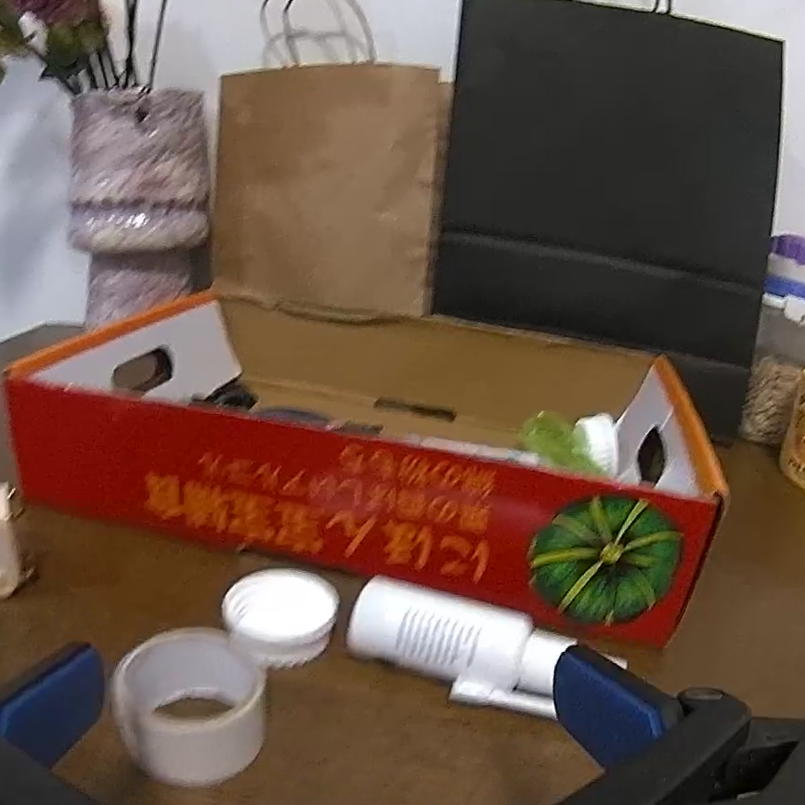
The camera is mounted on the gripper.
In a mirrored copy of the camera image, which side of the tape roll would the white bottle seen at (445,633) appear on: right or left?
left
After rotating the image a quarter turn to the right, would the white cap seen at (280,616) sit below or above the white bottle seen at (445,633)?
above
